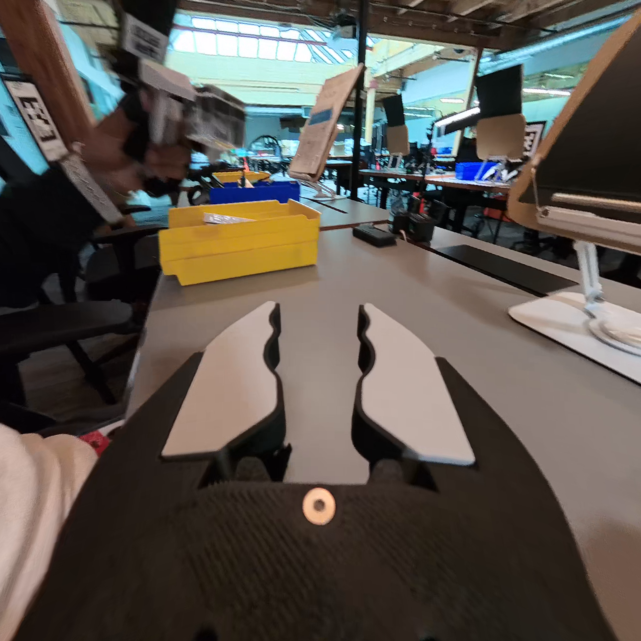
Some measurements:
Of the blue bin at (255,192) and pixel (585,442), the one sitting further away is the blue bin at (255,192).
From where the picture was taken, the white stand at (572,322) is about 14.3 in away.
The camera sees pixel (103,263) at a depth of 42.3 in.
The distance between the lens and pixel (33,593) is 6.3 in.
